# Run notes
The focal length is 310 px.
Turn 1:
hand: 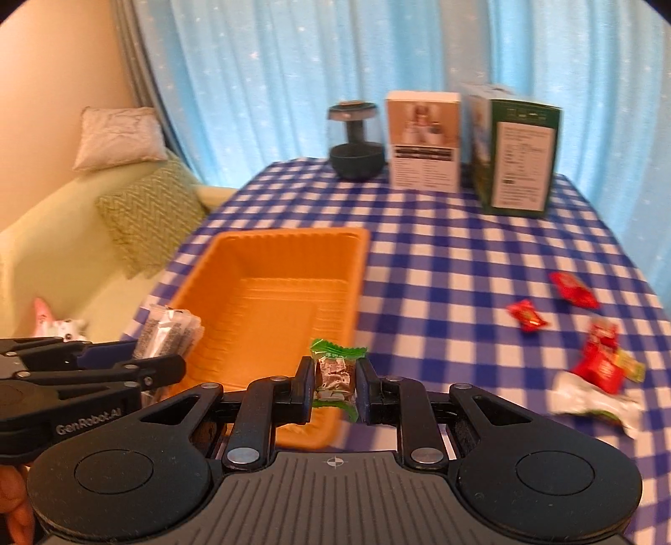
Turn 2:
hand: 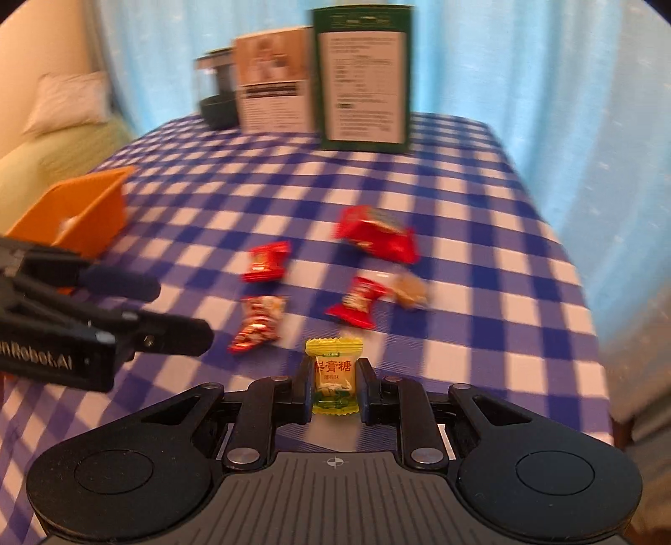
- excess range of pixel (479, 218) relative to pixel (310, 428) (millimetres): 117
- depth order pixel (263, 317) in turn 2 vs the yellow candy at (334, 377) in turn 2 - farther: pixel (263, 317) in turn 2
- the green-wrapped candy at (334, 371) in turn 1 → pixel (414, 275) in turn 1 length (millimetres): 296
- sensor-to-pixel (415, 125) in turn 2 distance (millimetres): 478
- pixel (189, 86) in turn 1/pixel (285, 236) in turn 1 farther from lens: pixel (189, 86) in turn 1
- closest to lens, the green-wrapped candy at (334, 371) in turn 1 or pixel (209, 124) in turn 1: green-wrapped candy at (334, 371) in turn 1
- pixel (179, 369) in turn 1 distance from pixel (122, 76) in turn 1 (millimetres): 1759
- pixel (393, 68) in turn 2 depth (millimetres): 300
